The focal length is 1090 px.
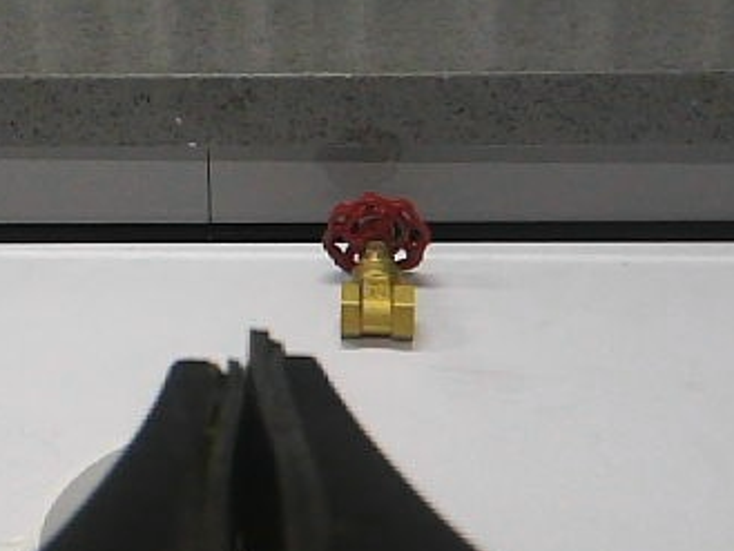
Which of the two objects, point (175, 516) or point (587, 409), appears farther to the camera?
point (587, 409)

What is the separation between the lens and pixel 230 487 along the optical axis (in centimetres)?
9.6

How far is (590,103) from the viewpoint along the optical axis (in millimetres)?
554

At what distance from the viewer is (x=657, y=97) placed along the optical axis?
0.554m

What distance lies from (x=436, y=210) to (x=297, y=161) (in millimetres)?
80

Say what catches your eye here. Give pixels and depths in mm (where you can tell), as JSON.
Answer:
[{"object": "drainage pipe clamps", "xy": [79, 507]}, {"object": "red handwheel", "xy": [378, 219], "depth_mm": 530}]

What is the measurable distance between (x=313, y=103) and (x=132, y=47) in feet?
0.365

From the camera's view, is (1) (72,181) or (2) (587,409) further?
(1) (72,181)

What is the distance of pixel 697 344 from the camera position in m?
0.510

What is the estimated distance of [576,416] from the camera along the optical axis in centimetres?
46.0

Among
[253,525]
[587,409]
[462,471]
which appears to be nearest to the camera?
[253,525]

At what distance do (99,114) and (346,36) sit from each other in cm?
14.6

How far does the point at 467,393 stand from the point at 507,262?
0.400ft

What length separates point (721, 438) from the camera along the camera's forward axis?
44.9cm

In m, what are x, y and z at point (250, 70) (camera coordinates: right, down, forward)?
(-0.058, -0.104, 0.546)

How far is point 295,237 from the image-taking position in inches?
23.43

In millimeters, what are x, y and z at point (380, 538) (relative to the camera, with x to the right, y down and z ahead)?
(1, 19, 84)

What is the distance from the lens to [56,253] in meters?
0.573
